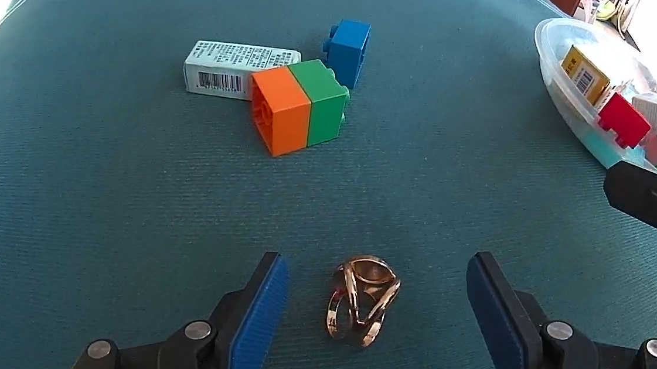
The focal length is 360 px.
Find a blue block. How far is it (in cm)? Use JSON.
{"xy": [349, 51], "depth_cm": 20.0}
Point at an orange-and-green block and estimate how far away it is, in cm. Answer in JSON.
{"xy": [299, 109], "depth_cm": 16.0}
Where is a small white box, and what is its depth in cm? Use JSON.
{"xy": [232, 68], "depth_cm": 17.8}
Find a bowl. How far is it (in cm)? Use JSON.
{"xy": [548, 39], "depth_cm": 26.5}
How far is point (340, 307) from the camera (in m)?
0.132
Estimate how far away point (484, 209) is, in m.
0.180
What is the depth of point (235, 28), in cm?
24.2
